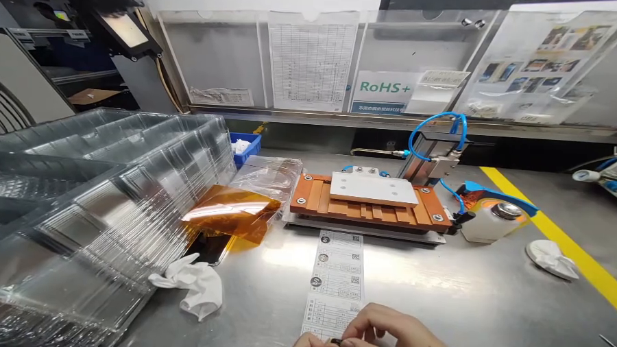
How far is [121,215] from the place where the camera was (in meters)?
0.264

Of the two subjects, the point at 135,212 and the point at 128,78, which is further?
the point at 128,78

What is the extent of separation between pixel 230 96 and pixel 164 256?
58.3 cm

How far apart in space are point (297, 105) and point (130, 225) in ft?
1.844

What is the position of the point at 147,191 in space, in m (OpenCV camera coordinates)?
(-0.227, 0.033, 0.295)

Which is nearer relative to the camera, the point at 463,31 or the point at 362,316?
the point at 362,316

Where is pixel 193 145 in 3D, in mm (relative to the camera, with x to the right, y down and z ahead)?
(-218, -71, 401)

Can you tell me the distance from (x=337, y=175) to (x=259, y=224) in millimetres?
225

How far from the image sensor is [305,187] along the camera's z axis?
48.4 cm

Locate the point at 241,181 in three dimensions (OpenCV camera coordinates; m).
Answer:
(-0.172, 0.027, 0.550)

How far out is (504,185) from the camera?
0.680m

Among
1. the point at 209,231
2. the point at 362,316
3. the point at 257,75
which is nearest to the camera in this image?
the point at 362,316

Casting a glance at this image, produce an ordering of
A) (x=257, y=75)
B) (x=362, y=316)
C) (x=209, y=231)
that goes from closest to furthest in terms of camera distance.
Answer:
1. (x=362, y=316)
2. (x=209, y=231)
3. (x=257, y=75)

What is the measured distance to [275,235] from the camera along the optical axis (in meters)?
0.468

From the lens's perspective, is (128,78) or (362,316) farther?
(128,78)

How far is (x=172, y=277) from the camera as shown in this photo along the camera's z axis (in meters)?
0.346

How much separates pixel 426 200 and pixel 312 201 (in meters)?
0.239

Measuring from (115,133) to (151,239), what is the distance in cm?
33.2

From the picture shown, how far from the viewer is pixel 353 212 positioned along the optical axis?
43.1 centimetres

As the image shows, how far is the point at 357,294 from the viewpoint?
0.374 meters

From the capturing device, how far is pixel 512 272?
0.433 metres

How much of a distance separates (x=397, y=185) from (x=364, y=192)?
0.085m

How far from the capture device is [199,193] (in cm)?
43.3
